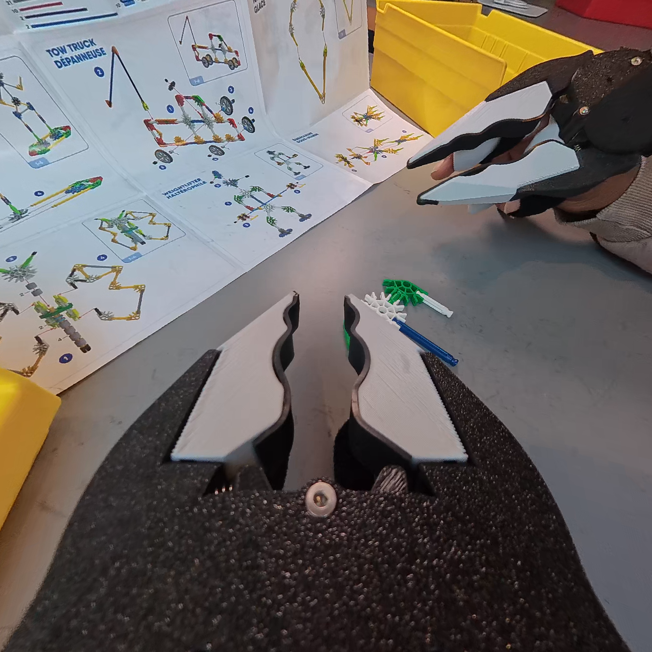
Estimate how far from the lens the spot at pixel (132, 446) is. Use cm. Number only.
6.5
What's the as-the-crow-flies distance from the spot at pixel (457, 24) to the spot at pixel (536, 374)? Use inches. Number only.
24.6
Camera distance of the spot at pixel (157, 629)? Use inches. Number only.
1.5
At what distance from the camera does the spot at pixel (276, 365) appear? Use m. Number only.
0.090
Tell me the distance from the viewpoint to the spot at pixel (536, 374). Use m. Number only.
0.202
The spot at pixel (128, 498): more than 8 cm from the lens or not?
no
